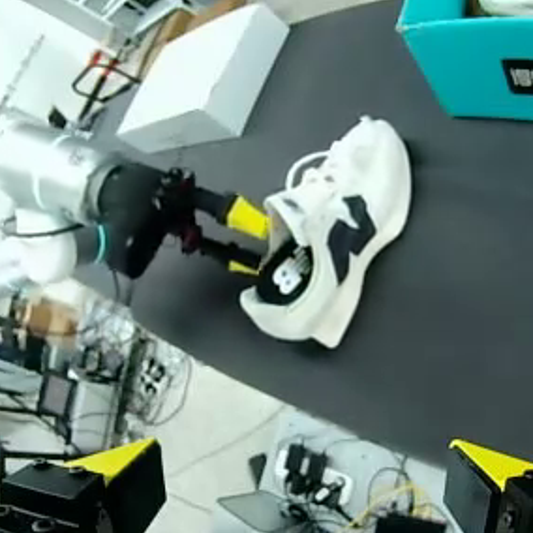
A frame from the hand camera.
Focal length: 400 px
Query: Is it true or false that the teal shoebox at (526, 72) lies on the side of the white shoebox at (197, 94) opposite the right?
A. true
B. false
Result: B
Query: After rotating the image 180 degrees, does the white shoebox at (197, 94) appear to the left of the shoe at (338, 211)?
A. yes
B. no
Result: B
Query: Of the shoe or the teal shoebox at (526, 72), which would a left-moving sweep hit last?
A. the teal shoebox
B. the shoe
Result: B
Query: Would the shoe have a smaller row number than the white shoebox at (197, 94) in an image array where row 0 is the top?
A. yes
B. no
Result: B
